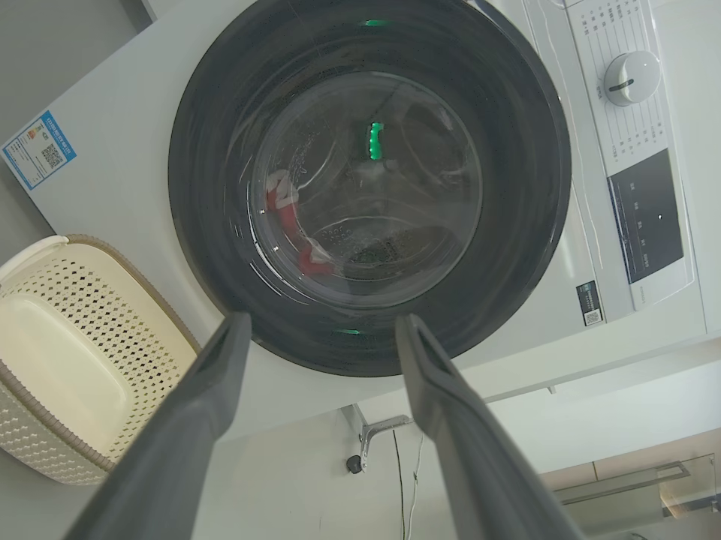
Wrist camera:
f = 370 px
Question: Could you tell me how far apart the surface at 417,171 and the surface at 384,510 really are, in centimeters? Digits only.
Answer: 155.5

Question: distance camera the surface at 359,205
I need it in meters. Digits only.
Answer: 0.533

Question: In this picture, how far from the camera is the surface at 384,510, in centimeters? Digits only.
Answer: 153.1

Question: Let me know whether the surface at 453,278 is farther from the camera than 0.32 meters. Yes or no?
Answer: yes

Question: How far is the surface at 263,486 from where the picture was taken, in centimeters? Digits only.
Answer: 81.4

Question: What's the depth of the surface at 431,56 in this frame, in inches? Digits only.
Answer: 16.6

